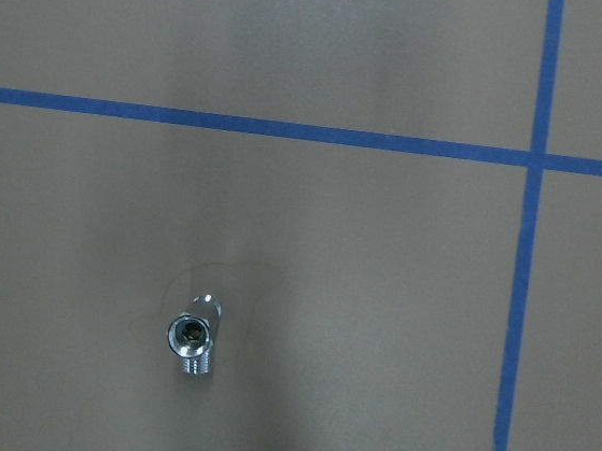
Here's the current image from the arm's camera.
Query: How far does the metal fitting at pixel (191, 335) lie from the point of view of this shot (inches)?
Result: Looking through the camera, the metal fitting at pixel (191, 335) is about 11.1 in away.
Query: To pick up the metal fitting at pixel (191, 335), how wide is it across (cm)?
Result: Edge to edge, the metal fitting at pixel (191, 335) spans 2.5 cm.
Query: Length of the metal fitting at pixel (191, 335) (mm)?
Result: At full length, the metal fitting at pixel (191, 335) measures close to 49 mm.
